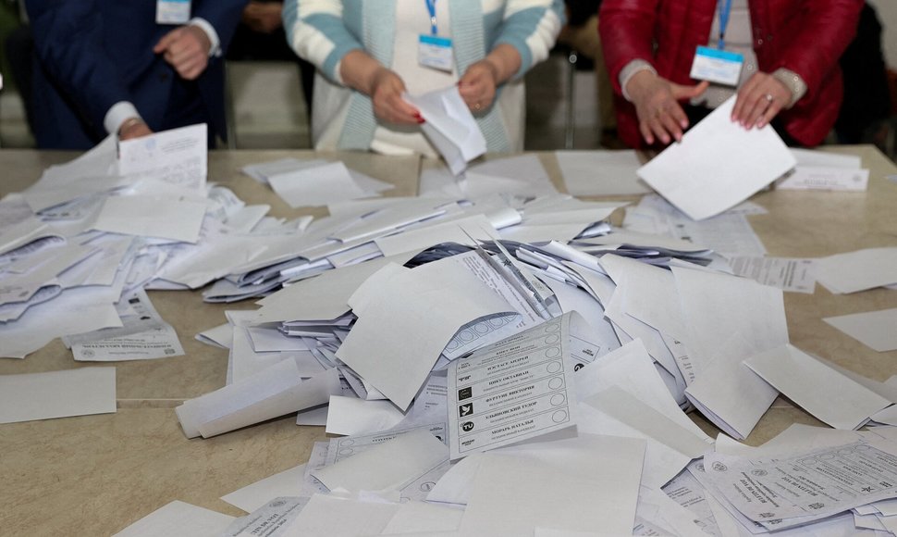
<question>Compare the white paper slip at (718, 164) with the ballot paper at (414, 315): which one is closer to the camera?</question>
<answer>ballot paper</answer>
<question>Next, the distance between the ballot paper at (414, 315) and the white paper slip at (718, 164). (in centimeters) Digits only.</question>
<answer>62.1</answer>
